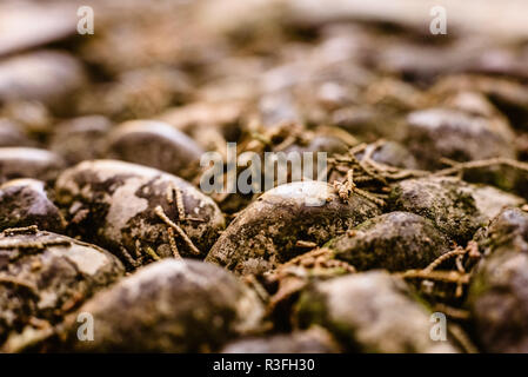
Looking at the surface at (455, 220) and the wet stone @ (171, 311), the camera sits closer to the wet stone @ (171, 311).
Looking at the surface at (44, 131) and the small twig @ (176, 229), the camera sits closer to the small twig @ (176, 229).
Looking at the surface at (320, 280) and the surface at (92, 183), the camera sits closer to the surface at (320, 280).
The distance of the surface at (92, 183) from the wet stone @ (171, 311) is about 8.4 cm.
